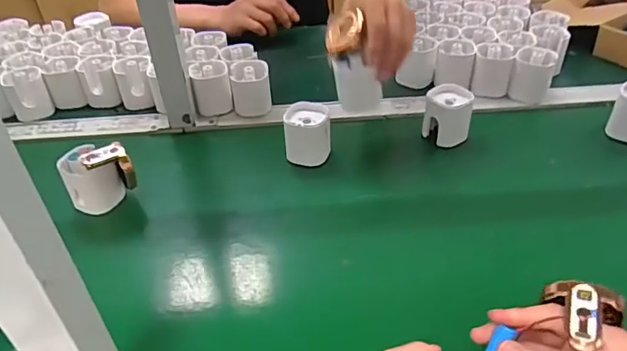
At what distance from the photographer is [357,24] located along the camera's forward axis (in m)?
0.608

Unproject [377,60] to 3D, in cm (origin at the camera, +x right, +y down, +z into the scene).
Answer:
(7.6, -13.5, 60.7)

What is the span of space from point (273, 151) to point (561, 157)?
423 millimetres

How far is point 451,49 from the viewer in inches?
30.85

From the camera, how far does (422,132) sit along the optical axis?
713 mm

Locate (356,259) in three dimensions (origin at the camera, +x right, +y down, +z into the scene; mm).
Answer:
(61, 120, 726)

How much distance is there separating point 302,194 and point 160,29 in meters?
0.281

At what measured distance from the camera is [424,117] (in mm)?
704

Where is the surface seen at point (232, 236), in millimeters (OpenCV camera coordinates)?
(-106, 80, 670)

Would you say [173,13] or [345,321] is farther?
[345,321]

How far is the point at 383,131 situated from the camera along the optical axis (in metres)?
0.712

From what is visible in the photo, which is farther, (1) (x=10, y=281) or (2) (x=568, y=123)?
(2) (x=568, y=123)

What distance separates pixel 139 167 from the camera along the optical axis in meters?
0.691

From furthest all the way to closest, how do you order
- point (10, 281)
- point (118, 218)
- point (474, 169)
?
point (474, 169) → point (118, 218) → point (10, 281)

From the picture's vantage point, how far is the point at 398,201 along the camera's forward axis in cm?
73.9

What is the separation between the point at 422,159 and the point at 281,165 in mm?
203

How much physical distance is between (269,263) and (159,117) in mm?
279

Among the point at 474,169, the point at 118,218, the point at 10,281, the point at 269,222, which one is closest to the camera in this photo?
the point at 10,281

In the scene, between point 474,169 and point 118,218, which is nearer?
point 118,218

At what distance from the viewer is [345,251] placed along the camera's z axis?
72.0 cm

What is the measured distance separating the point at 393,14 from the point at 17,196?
0.475 m

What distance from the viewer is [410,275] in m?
0.751

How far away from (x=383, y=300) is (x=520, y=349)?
0.407 m
